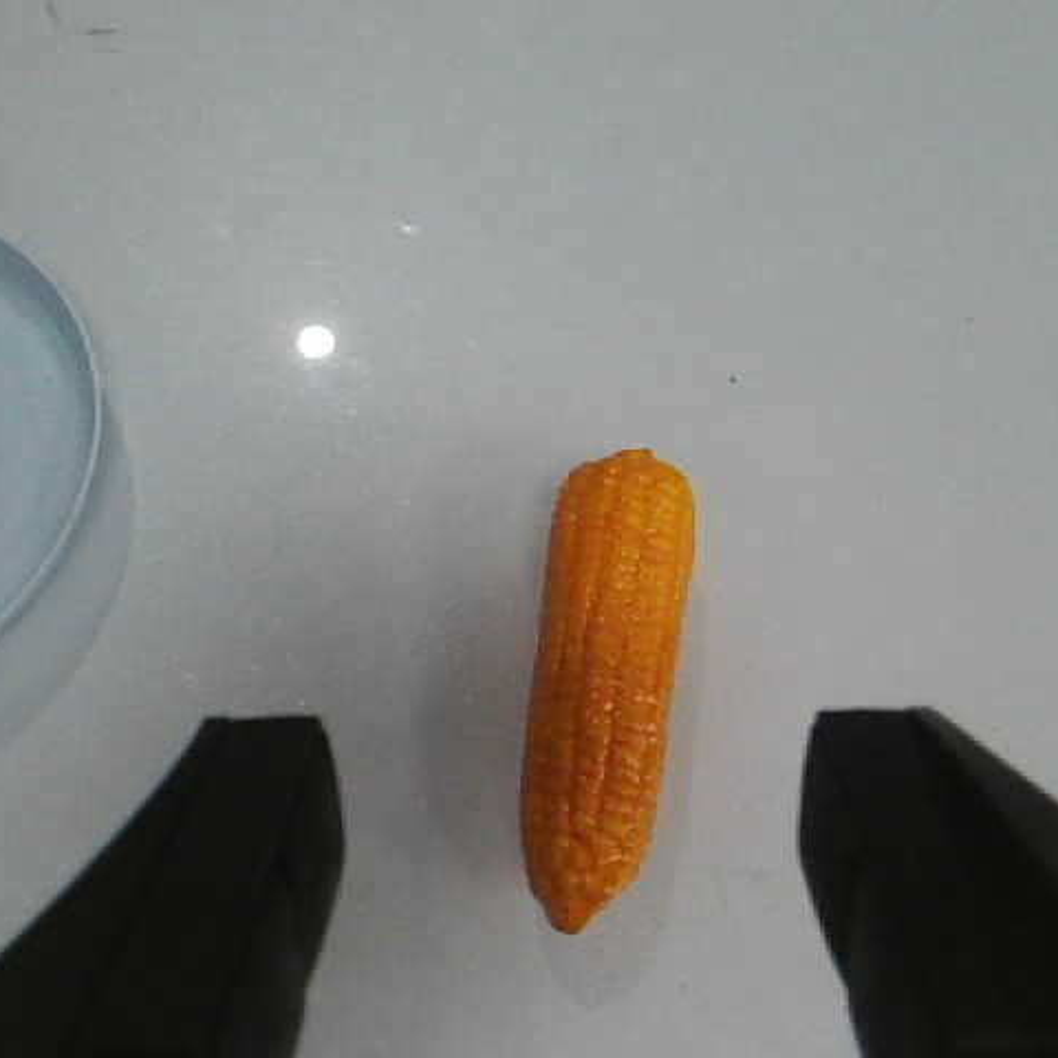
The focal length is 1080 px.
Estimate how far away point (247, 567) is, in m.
0.345
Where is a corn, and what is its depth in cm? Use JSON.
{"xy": [622, 530], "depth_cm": 31.1}
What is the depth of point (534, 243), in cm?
40.2
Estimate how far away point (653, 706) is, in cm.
29.8
